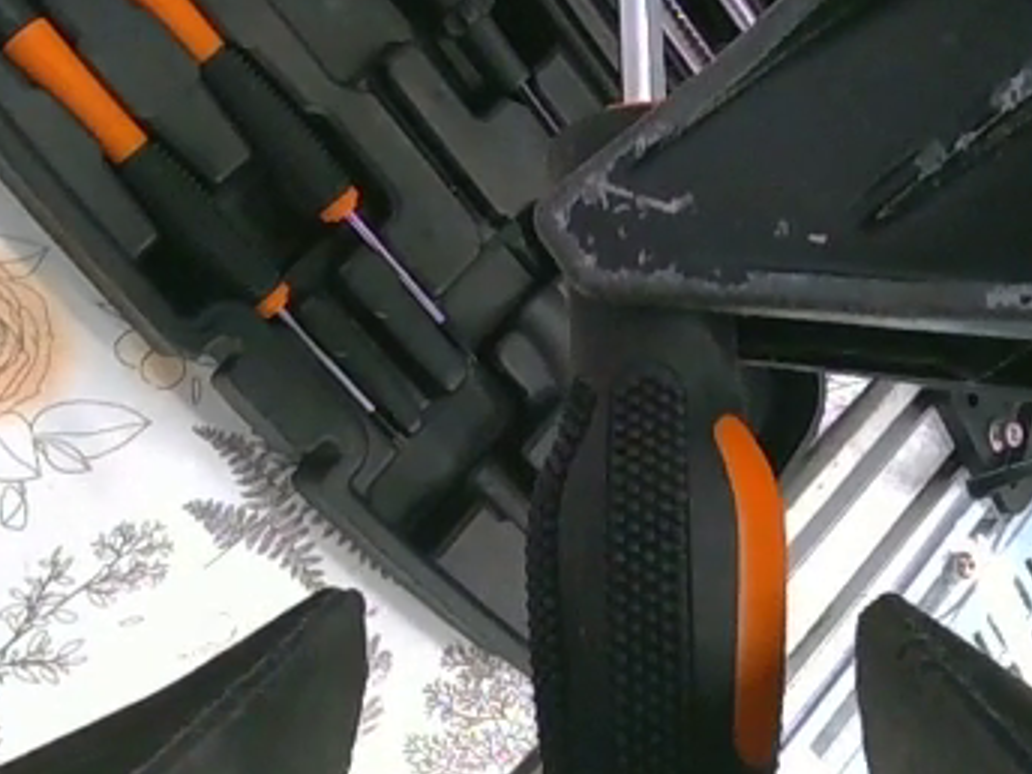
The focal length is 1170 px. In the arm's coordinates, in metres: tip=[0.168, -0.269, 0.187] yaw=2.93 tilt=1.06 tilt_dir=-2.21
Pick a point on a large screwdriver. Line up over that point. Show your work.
Large screwdriver: pixel (658, 538)
Where the gripper would land: (603, 611)
Offset right in the image ≈ -0.009 m (as if seen from straight overhead; perspective puts the point's pixel right of the landing spot)
Offset up in the image ≈ 0.010 m
Image right, in the arm's axes = (cos(yaw), sin(yaw)) = (cos(2.93), sin(2.93)) = (-0.978, 0.210)
Image up, in the arm's axes = (-sin(yaw), cos(yaw)) = (-0.210, -0.978)
Move = offset right · image right + offset up · image up = -0.009 · (-0.978, 0.210) + 0.010 · (-0.210, -0.978) = (0.007, -0.012) m
Target = tip + move = (0.168, -0.269) + (0.007, -0.012) = (0.175, -0.281) m
Length of the move = √(0.007² + (-0.012)²) = 0.014 m
Already lined up (within 0.02 m)? 0.014 < 0.02, so yes
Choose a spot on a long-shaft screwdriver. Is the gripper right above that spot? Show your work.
Long-shaft screwdriver: pixel (178, 202)
Where the gripper would land: (603, 611)
Offset right in the image ≈ -0.014 m
Offset up in the image ≈ 0.083 m
Image right, in the arm's axes = (cos(yaw), sin(yaw)) = (cos(2.93), sin(2.93)) = (-0.978, 0.210)
Image up, in the arm's axes = (-sin(yaw), cos(yaw)) = (-0.210, -0.978)
Move = offset right · image right + offset up · image up = -0.014 · (-0.978, 0.210) + 0.083 · (-0.210, -0.978) = (-0.004, -0.084) m
Target = tip + move = (0.168, -0.269) + (-0.004, -0.084) = (0.164, -0.353) m
Length of the move = √((-0.004)² + (-0.084)²) = 0.084 m
Lined up (within 0.02 m)? 0.084 ≥ 0.02, so no
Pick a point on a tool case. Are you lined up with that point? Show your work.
Tool case: pixel (442, 157)
Where the gripper would land: (603, 611)
Offset right in the image ≈ 0.054 m (as if seen from straight overhead; perspective puts the point's pixel left of the landing spot)
Offset up in the image ≈ 0.106 m
Image right, in the arm's axes = (cos(yaw), sin(yaw)) = (cos(2.93), sin(2.93)) = (-0.978, 0.210)
Image up, in the arm's axes = (-sin(yaw), cos(yaw)) = (-0.210, -0.978)
Move = offset right · image right + offset up · image up = 0.054 · (-0.978, 0.210) + 0.106 · (-0.210, -0.978) = (-0.075, -0.092) m
Target = tip + move = (0.168, -0.269) + (-0.075, -0.092) = (0.093, -0.361) m
Length of the move = √((-0.075)² + (-0.092)²) = 0.119 m
Lined up (within 0.02 m)? 0.119 ≥ 0.02, so no
